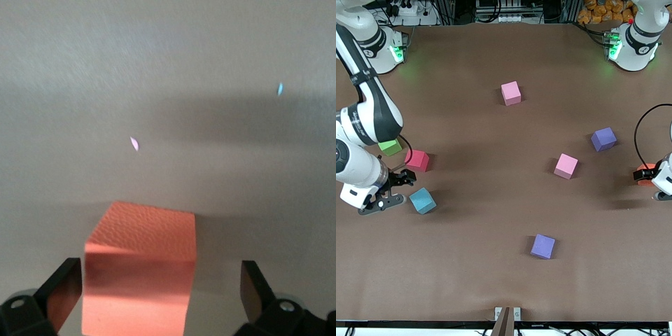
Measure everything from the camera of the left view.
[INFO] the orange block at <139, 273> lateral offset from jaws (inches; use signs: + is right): -0.4
